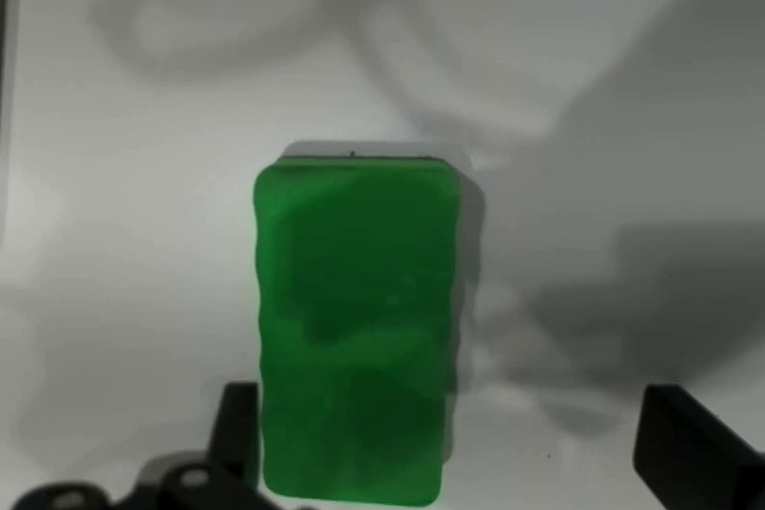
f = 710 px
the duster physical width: 2.1 inches.
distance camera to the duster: 7.9 inches.
